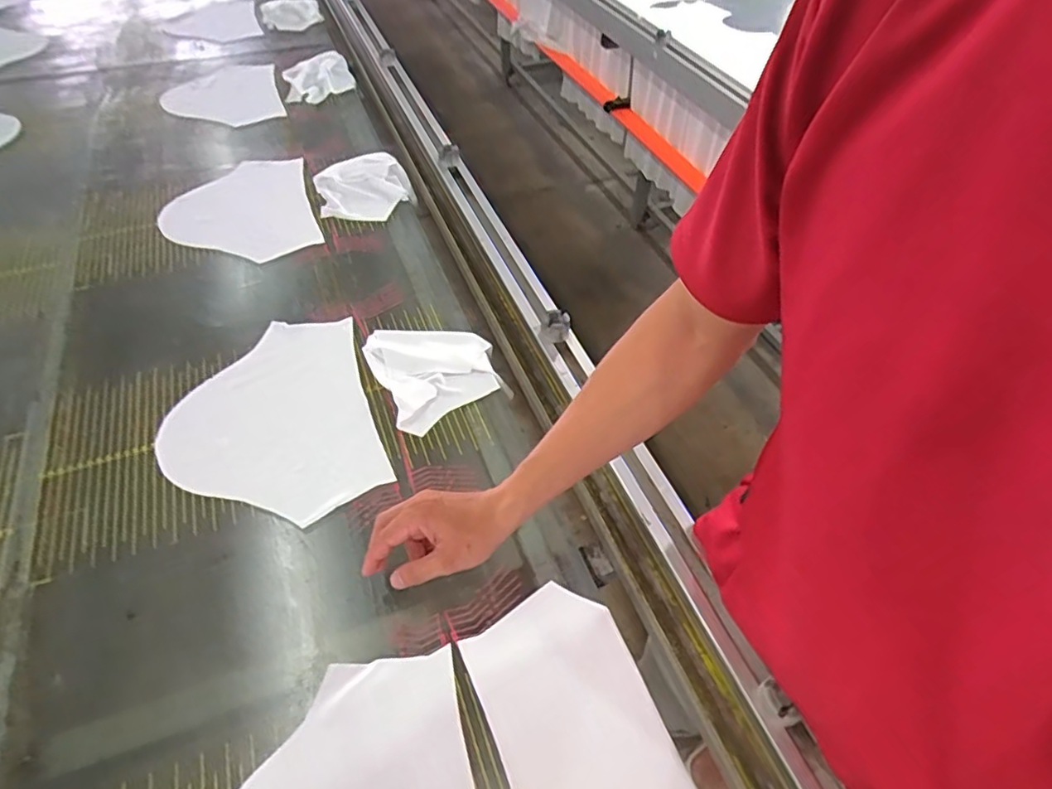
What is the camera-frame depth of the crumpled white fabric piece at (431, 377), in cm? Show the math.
Opposite edges: (375, 379), (501, 380)
Physical size parallel to the image plane ≈ 16.8 cm
Size in pixels = √((501 − 375)² + (380 − 379)²) = 126 px
Focal length ≈ 600 px
Depth = focal length × physical size / size in pixels = 600 × 16.8 / 126 = 80.0 cm
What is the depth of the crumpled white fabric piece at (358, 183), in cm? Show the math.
Opposite edges: (314, 187), (412, 187)
Physical size parallel to the image plane ≈ 17.9 cm
Size in pixels = 412 − 314 = 98 px
Depth = focal length × physical size / size in pixels = 600 × 17.9 / 98 = 109.6 cm
